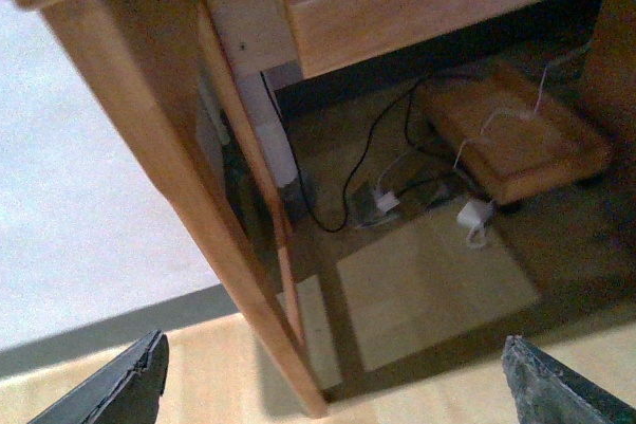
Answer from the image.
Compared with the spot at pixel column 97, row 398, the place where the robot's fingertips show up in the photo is higher.
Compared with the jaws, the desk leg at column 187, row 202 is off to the left.
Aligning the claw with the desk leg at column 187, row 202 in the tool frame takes 3.9 in to the left and 2.5 in down.
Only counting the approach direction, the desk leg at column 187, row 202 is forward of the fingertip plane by 9.8 in.
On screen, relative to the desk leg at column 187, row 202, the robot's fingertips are lower.
